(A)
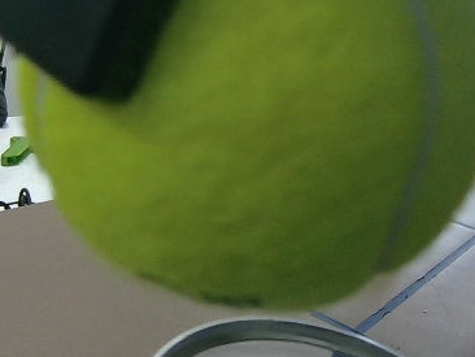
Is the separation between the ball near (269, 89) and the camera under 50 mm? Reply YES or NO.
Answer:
NO
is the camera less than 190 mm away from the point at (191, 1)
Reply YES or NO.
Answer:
YES
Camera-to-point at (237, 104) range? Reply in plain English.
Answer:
About 81 mm from the camera.
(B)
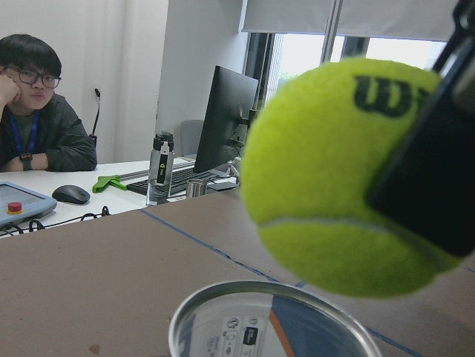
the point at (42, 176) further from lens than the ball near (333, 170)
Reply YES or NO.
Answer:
YES
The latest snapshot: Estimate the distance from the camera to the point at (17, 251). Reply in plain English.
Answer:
533 mm or so.
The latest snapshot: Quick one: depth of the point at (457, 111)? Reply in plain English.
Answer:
Estimated at 71 mm.
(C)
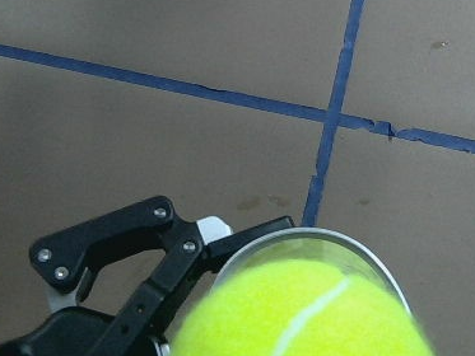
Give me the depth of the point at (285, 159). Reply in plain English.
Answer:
It's 443 mm away.
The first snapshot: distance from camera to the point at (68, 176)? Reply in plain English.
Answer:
The point at (68, 176) sits about 93 mm away.
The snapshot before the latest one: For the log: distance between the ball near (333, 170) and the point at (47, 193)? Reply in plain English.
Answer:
Estimated: 1156 mm.
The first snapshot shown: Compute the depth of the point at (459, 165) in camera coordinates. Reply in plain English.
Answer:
Approximately 94 mm.
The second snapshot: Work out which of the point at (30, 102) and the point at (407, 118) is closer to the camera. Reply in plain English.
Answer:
Closer: the point at (407, 118)
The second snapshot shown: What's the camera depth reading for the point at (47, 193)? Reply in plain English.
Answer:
1063 mm, roughly.
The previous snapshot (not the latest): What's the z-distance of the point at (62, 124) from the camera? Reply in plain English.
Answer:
About 1329 mm from the camera.
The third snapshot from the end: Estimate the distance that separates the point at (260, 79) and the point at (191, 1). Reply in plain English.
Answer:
roughly 14 mm
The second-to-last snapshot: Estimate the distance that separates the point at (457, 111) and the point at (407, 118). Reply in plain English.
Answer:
~10 mm
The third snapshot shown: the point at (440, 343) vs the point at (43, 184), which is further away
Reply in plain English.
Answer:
The farther one is the point at (43, 184).
